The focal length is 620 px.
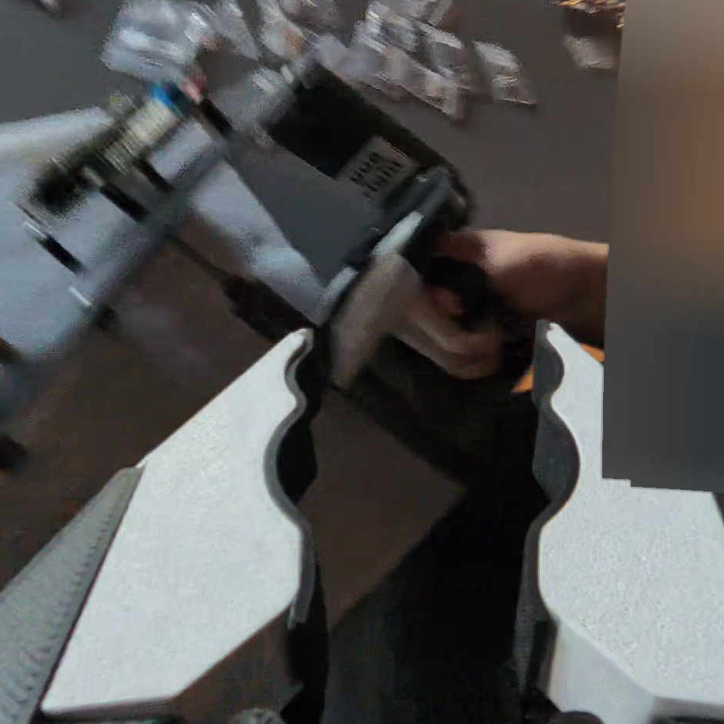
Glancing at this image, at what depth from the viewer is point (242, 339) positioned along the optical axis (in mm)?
328

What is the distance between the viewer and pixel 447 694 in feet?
0.954

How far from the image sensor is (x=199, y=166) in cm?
22.8

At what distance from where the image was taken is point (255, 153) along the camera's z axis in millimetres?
391

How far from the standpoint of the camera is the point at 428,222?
279 millimetres

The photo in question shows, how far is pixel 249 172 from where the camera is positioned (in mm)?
383

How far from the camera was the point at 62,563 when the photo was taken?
0.082 meters

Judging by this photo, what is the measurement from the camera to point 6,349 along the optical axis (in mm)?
205
